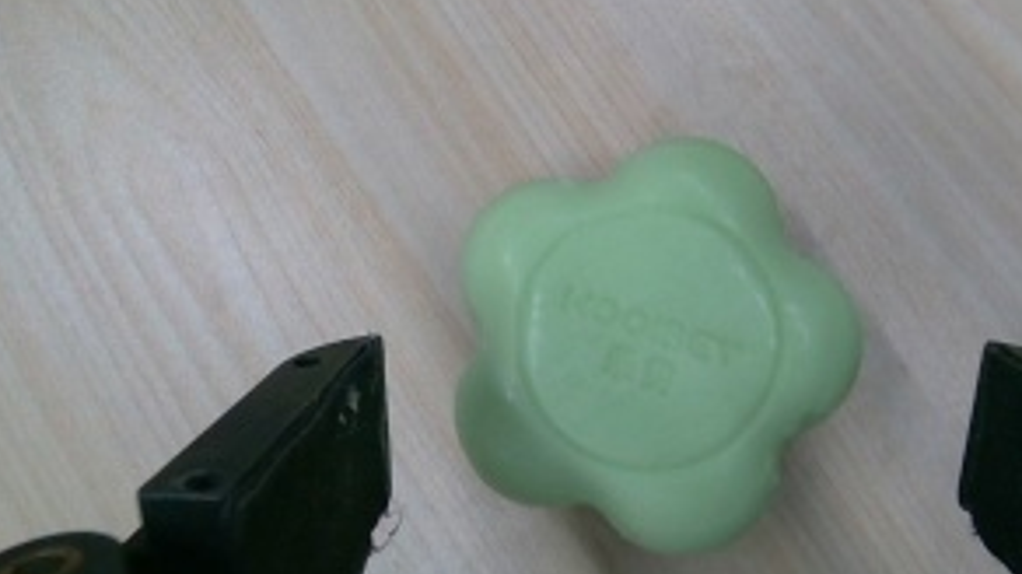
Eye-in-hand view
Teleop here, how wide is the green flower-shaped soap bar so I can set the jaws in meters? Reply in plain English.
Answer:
For the green flower-shaped soap bar, the width is 0.06 m.
